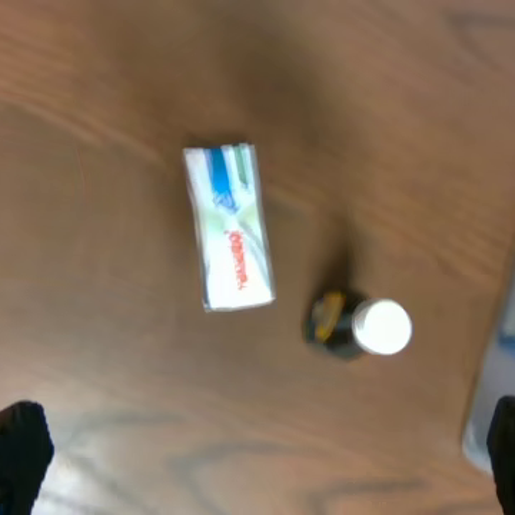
Starting a slow downward pan at the top of the picture, which would a viewer see before the other: the white cap at [384, 326] or the white Panadol packet at [223, 188]?

the white Panadol packet

In the image, which direction should the white Panadol packet at [223, 188] be nudged to increase its distance from the white cap at [384, 326], left or right?

left

If the image were wrongly displayed as its mirror image, which way would one look from the white cap at [384, 326] to find the white Panadol packet at [223, 188], right or left?

right

